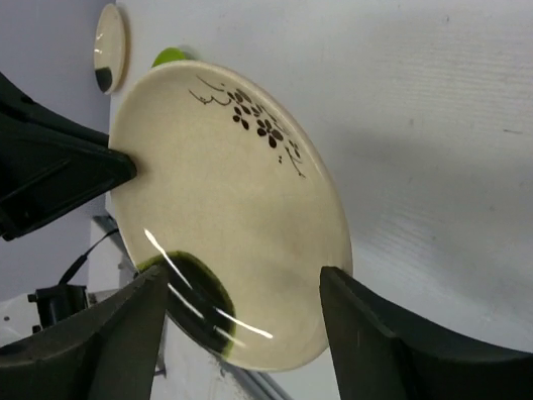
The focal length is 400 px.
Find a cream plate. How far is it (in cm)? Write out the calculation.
Pixel: (231, 204)
Edges: (140, 81), (322, 349)
Apparent size = √((322 - 140)² + (349 - 81)²) = 324 px
Physical size ≈ 14.1 cm
Distance from the camera = focal length × physical size / apparent size = 400 × 14.1 / 324 = 17.4 cm
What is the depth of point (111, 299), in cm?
11.0
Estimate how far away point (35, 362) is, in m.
0.063
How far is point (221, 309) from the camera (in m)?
0.210
